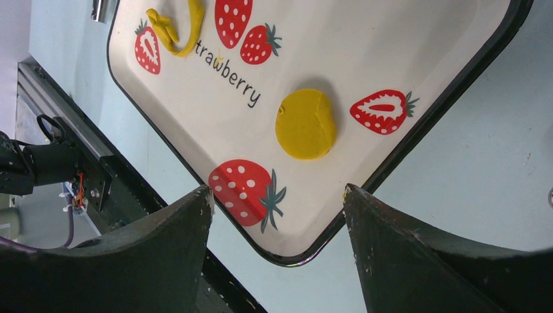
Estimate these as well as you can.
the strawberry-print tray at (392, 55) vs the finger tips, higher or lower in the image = higher
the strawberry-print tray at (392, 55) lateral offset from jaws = 7.6cm right
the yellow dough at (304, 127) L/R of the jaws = right
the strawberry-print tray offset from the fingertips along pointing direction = 8.7cm
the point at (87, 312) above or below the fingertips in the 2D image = below
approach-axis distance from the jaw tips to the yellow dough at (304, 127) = 7.1cm
